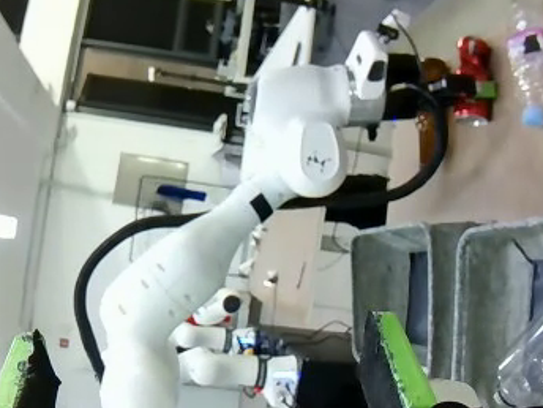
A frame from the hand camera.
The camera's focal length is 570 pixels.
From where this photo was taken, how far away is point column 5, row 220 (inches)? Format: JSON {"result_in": 160.2}
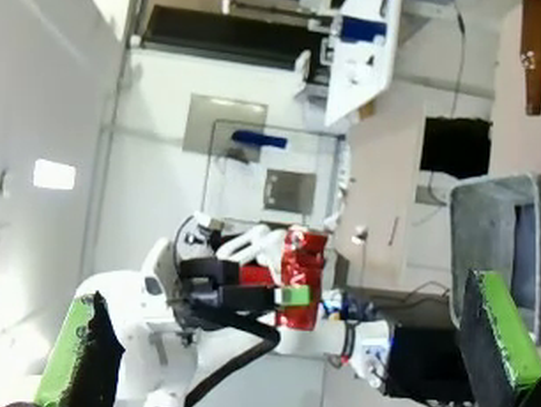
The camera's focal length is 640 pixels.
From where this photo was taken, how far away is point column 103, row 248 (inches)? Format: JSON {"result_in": 211.7}
